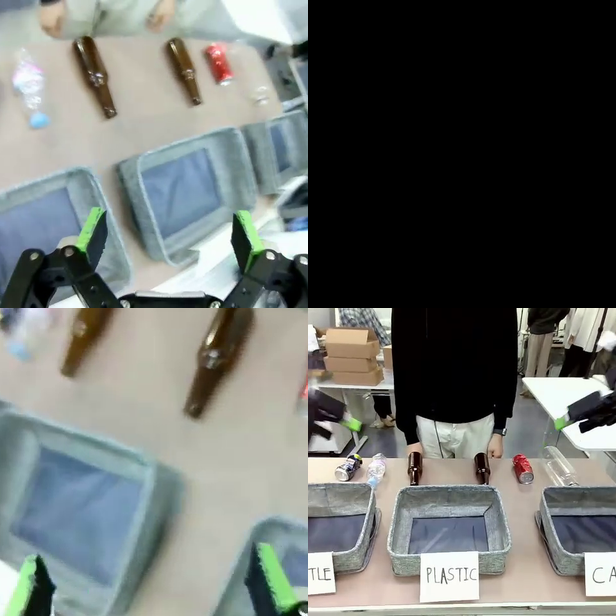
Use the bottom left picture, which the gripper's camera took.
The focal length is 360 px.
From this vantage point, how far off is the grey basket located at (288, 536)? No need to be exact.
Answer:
16 inches
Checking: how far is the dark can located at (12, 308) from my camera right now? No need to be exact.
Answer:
28 inches
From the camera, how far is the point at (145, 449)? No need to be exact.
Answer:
21 inches
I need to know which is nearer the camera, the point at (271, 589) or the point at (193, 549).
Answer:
The point at (271, 589)
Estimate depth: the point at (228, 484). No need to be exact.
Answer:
19 inches
